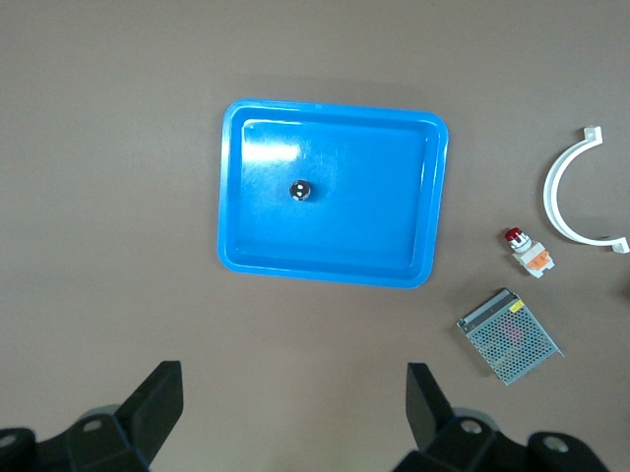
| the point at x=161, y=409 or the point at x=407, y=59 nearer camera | point at x=161, y=409 |
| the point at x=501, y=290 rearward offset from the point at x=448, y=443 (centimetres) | 51.4 |
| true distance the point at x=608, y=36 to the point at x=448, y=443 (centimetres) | 68.9 |
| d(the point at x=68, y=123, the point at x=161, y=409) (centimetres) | 63.0 |
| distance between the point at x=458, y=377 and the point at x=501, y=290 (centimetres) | 16.3 |
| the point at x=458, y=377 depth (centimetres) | 63.8 |
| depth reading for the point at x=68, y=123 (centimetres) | 60.1 |
